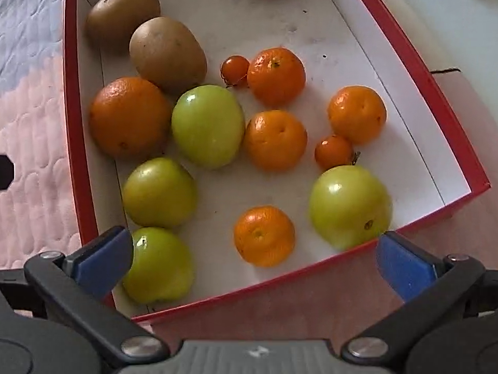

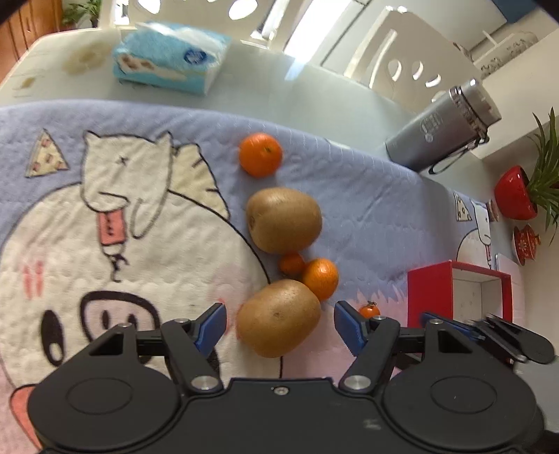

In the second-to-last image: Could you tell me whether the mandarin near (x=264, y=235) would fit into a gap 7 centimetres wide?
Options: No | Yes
Yes
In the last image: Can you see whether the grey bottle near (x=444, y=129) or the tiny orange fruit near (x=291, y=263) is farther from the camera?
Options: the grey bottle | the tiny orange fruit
the grey bottle
